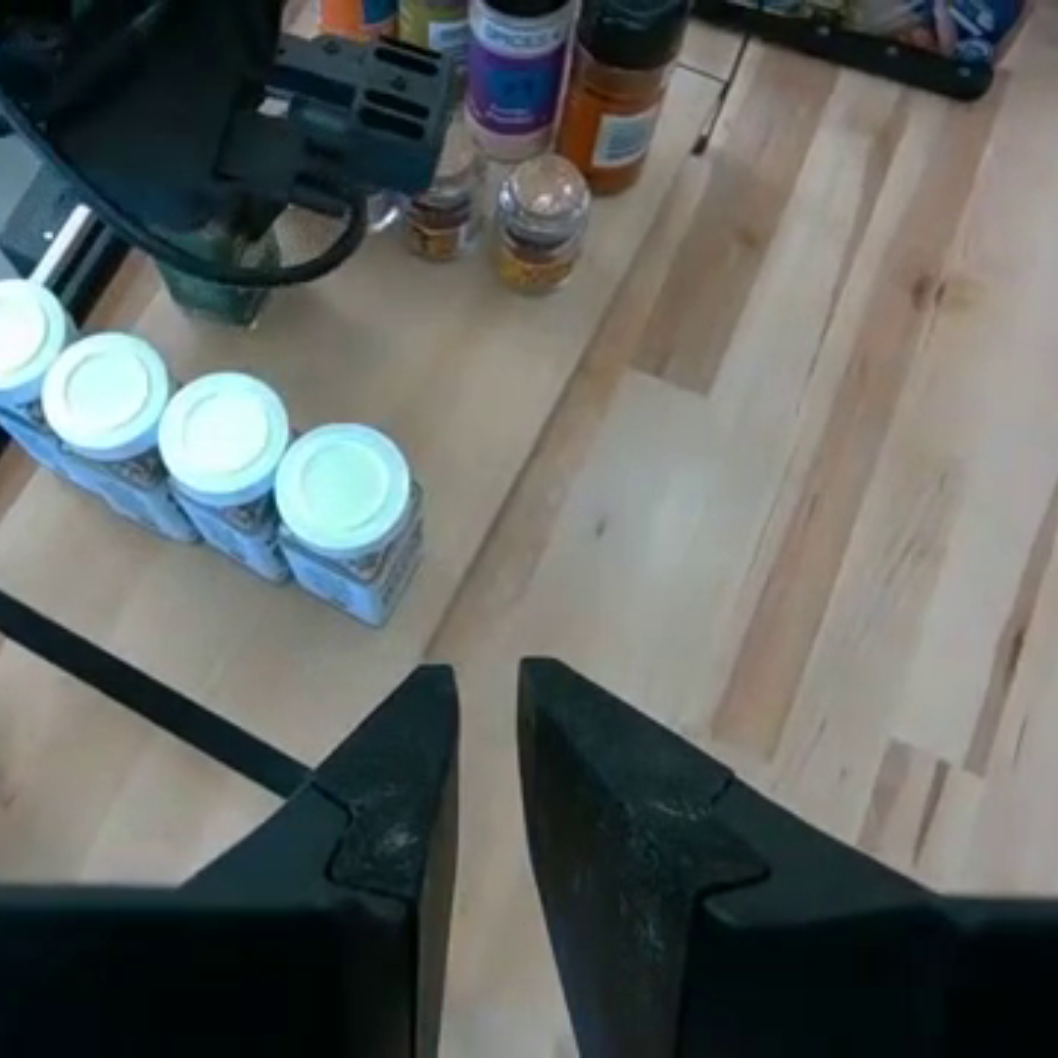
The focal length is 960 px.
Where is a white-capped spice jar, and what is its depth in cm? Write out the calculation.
Location: (221, 424)
Endpoints: (171, 477), (274, 477)
Apparent span = 274 − 171 = 103 px
Actual span ≈ 3.4 cm
Depth = focal length × actual span / apparent span = 960 × 3.4 / 103 = 31.7 cm
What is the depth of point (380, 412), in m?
0.438
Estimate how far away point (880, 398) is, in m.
0.477
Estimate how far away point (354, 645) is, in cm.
40.7
